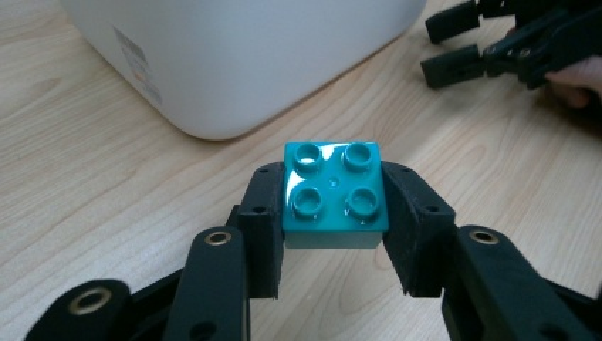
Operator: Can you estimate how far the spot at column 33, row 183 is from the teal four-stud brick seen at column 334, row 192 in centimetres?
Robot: Best guess: 16.2 cm.
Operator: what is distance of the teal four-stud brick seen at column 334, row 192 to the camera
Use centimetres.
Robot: The depth is 9.6 cm.
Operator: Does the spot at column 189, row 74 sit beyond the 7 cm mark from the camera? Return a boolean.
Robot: true
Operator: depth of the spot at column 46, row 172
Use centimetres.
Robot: It's roughly 16.3 cm from the lens.
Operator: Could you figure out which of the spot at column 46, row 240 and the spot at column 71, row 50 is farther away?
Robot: The spot at column 71, row 50 is further away.
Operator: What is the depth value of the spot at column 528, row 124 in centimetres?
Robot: It's about 23.5 cm away.
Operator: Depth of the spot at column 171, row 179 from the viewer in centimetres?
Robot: The depth is 17.1 cm.
